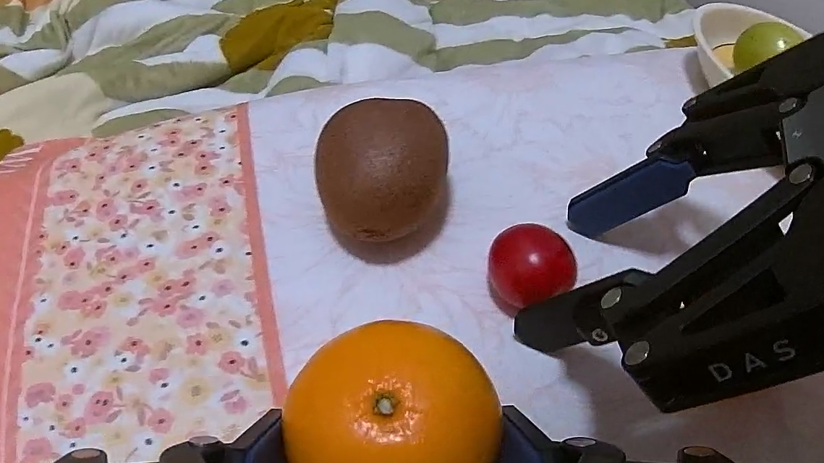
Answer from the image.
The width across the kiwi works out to 0.050 m.
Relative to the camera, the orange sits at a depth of 0.121 m.
